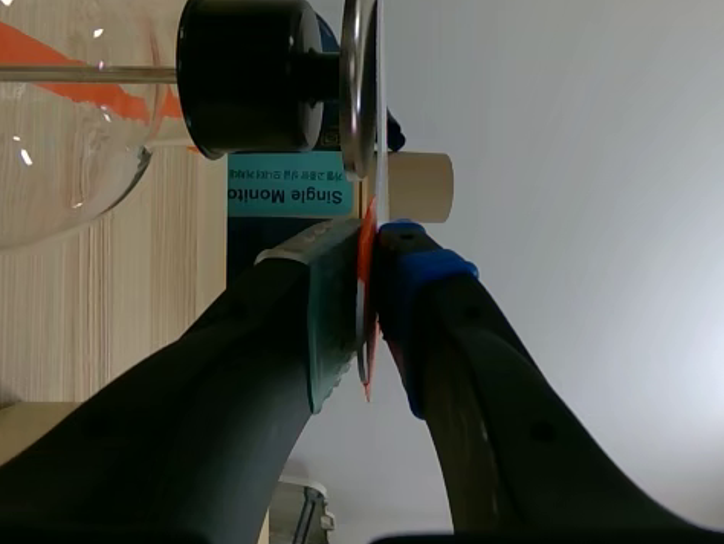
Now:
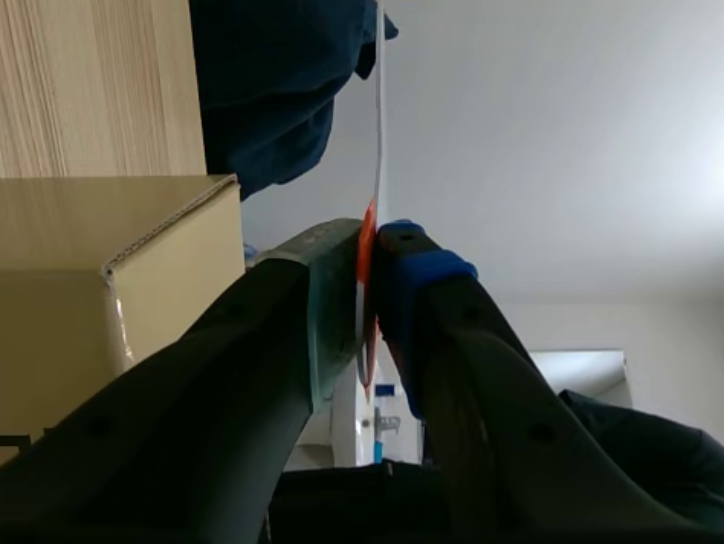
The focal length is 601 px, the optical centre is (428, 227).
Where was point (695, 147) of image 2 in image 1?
[702, 350]
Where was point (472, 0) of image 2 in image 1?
[477, 216]
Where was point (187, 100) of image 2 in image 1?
hidden
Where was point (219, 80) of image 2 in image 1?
hidden
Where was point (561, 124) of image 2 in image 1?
[566, 328]
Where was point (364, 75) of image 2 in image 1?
hidden
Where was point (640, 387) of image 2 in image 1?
out of view
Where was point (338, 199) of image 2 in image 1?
[345, 402]
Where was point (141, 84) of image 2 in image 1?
[180, 307]
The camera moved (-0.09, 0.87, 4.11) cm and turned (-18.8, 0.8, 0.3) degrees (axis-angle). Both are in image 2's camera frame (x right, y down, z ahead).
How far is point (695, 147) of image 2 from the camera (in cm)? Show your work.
Match in image 1: (702, 350)
Lens distortion: small
Without the rotation = (702, 350) rotated by (18.8, -0.8, -0.3) degrees = (689, 149)
Disparity in x = 689 - 695 = -6 px, too small to triangulate
Estimated depth ≈ 156.9 cm
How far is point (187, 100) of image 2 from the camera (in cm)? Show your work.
Match in image 1: hidden, so can't triangulate
Estimated depth ≈ 43.6 cm
